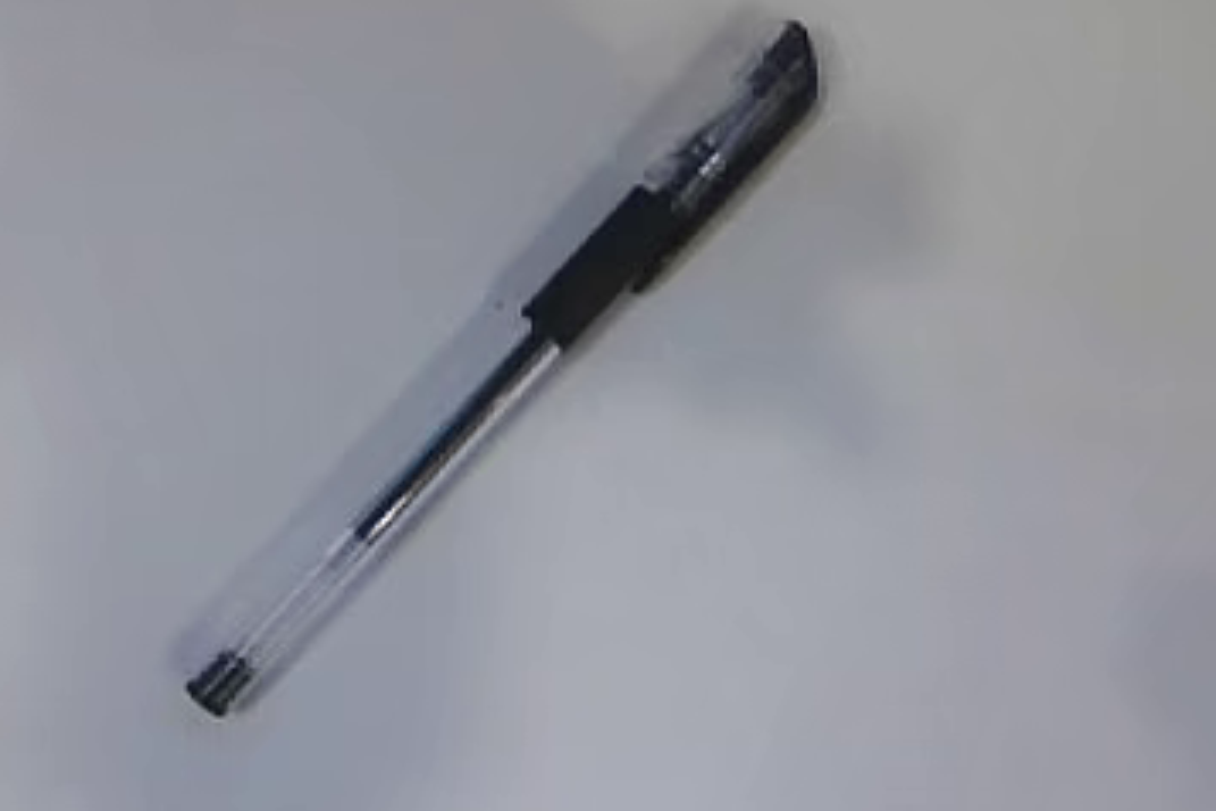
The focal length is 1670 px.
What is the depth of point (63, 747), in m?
0.275
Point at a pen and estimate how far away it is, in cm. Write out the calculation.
Position in the image: (696, 175)
Edges: (205, 710), (812, 50)
Apparent size = sqrt((812 - 205)^2 + (710 - 50)^2) = 897 px
Actual size ≈ 14.8 cm
Distance from the camera = focal length * actual size / apparent size = 1670 * 14.8 / 897 = 27.6 cm
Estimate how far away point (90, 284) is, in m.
0.275
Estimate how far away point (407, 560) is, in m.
0.282
